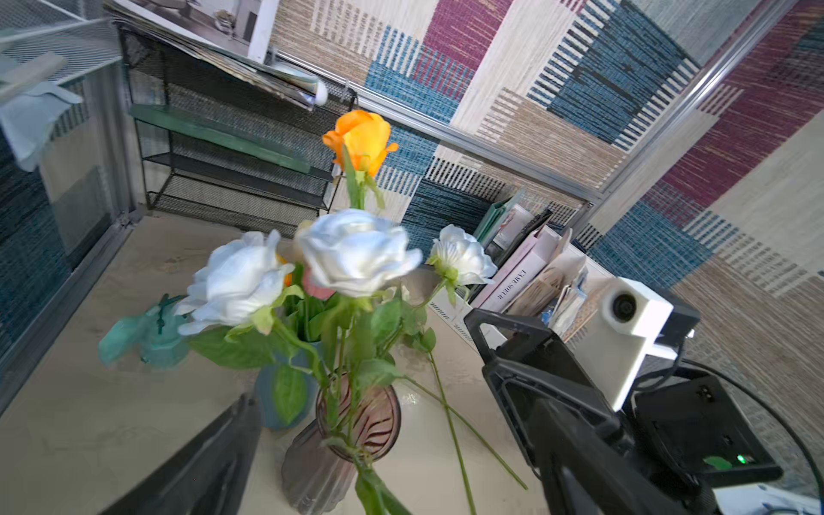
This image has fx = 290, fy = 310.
Q: Up or down, and how much, to bring the fingers in line with the purple vase in the wrist camera picture?
a: 28.8 cm up
b: 28.8 cm down
A: b: 28.8 cm down
Q: How far across, left or right, is the purple vase from the jaws?
a: 9.4 cm to the right
b: 9.4 cm to the left
A: b: 9.4 cm to the left
